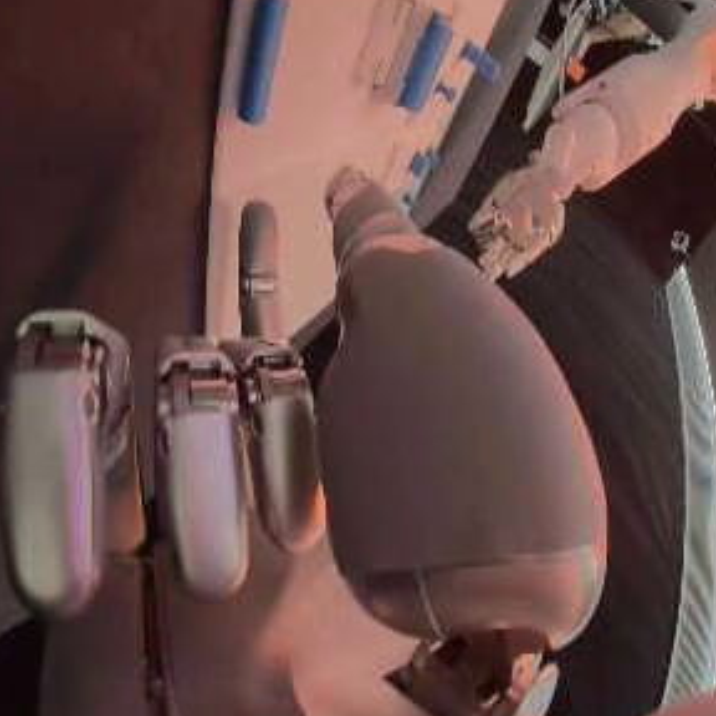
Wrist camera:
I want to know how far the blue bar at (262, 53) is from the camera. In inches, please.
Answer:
4.4 inches.
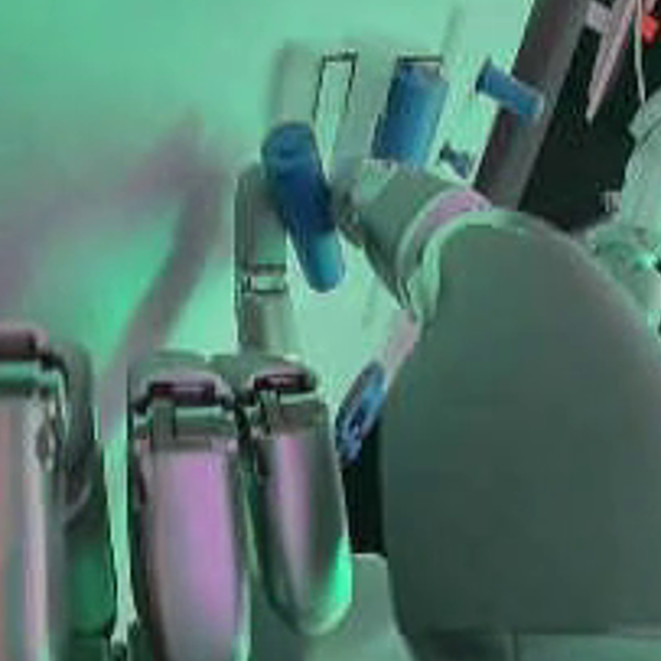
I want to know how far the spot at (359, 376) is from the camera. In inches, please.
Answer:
13.9 inches.
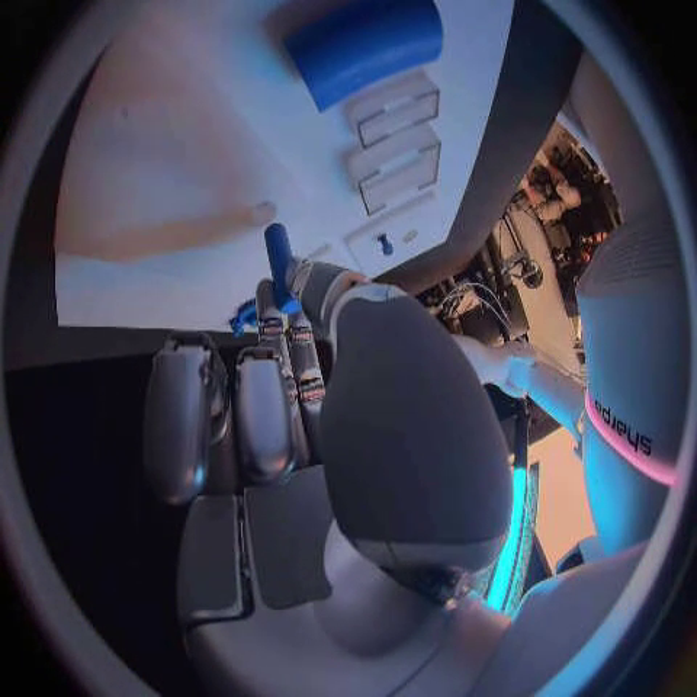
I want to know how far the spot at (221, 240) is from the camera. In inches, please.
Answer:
5.3 inches.
